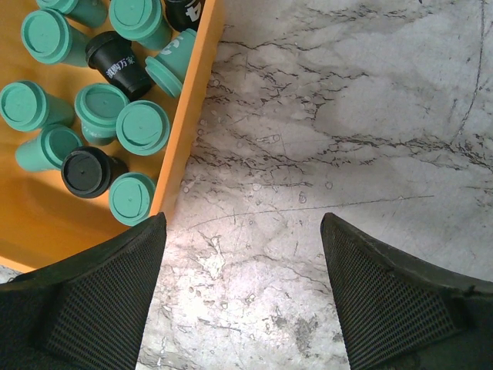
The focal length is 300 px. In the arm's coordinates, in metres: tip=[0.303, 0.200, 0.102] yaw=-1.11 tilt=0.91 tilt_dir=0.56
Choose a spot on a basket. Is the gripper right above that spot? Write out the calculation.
Basket: pixel (189, 116)
Where the gripper would land: (256, 212)
Offset right in the image ≈ -0.036 m
Offset up in the image ≈ 0.064 m
Image right, in the arm's axes = (cos(yaw), sin(yaw)) = (cos(-1.11), sin(-1.11)) = (0.445, -0.896)
Image up, in the arm's axes = (-sin(yaw), cos(yaw)) = (0.896, 0.445)
Move = offset right × image right + offset up × image up = -0.036 × (0.445, -0.896) + 0.064 × (0.896, 0.445) = (0.041, 0.061) m
Target = tip + move = (0.303, 0.200) + (0.041, 0.061) = (0.344, 0.261) m
Length of the move = √(0.041² + 0.061²) = 0.073 m
Lined up (within 0.02 m)? 0.073 ≥ 0.02, so no
